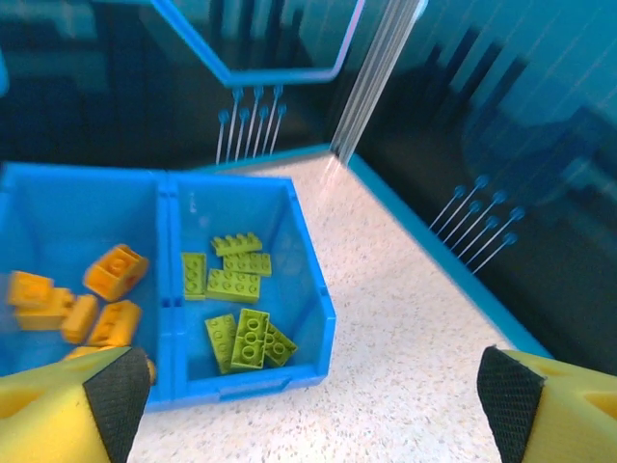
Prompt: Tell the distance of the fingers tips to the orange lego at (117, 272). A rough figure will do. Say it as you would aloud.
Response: Thirty-eight centimetres

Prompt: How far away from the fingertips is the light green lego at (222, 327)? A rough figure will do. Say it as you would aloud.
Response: Thirty-five centimetres

